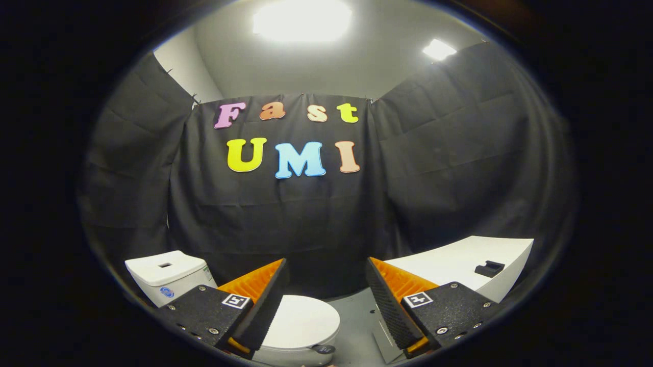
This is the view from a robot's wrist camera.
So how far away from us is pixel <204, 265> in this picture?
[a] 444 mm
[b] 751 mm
[a]
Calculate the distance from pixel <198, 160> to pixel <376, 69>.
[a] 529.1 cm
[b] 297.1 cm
[b]
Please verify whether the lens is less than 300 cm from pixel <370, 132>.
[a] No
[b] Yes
[b]
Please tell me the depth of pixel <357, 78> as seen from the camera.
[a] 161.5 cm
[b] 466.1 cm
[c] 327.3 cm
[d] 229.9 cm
[d]
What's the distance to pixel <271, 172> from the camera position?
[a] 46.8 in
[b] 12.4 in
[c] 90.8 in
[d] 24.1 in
[a]
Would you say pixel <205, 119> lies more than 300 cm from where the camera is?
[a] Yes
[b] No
[b]
